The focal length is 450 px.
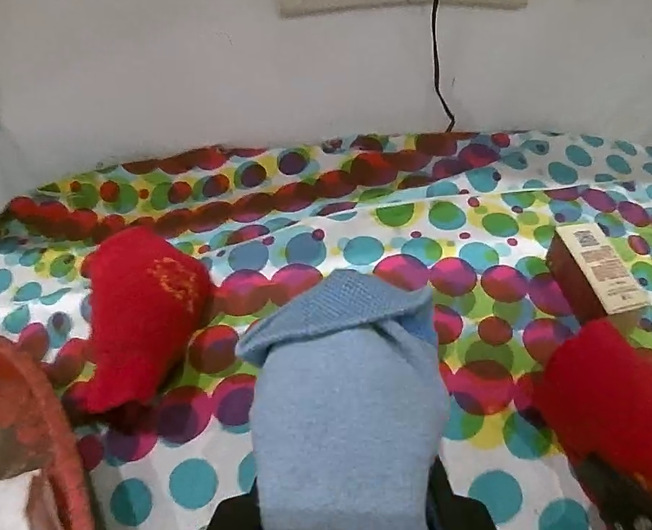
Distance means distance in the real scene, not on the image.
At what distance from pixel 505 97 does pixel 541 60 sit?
43 mm

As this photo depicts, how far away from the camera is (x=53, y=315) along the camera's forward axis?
255 millimetres

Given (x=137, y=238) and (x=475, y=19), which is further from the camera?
(x=475, y=19)

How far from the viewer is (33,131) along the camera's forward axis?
303mm

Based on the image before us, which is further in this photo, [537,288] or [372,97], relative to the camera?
[372,97]

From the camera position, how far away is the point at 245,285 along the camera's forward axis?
0.257m

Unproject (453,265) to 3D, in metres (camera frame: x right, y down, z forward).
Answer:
(0.072, -0.001, 0.247)

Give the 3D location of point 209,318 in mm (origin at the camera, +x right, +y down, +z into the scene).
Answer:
(-66, 29, 245)

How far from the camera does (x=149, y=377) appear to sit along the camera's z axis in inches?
7.13

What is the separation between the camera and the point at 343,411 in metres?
0.087

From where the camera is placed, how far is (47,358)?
0.794ft

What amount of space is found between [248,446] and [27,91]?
319mm

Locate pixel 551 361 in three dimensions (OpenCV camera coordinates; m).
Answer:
(0.093, 0.037, 0.162)

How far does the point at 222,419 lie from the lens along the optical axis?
201mm

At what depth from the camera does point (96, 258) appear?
21.6cm

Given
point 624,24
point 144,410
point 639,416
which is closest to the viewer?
point 639,416

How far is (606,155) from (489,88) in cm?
11.4

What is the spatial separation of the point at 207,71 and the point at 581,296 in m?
0.282

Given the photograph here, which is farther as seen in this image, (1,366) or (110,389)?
(1,366)

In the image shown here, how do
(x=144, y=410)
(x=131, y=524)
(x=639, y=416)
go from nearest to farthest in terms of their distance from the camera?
(x=639, y=416) < (x=131, y=524) < (x=144, y=410)

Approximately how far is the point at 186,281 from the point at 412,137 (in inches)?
8.13

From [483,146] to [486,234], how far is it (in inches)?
3.81

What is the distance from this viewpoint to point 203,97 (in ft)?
1.010
